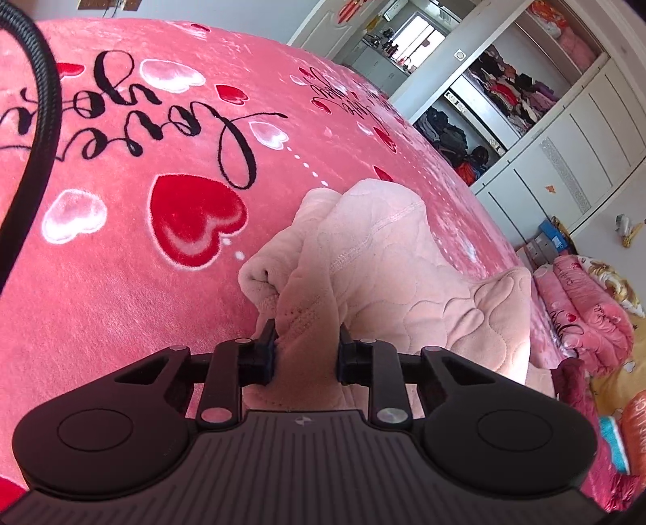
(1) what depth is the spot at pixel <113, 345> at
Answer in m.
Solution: 0.143 m, roughly.
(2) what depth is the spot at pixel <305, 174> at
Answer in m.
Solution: 0.378 m, roughly.
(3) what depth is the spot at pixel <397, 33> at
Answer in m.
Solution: 4.360 m, roughly.
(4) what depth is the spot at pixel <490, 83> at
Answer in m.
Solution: 1.739 m, roughly.
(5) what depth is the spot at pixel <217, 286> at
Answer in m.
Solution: 0.213 m, roughly.
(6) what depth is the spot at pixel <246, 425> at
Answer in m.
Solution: 0.057 m, roughly.
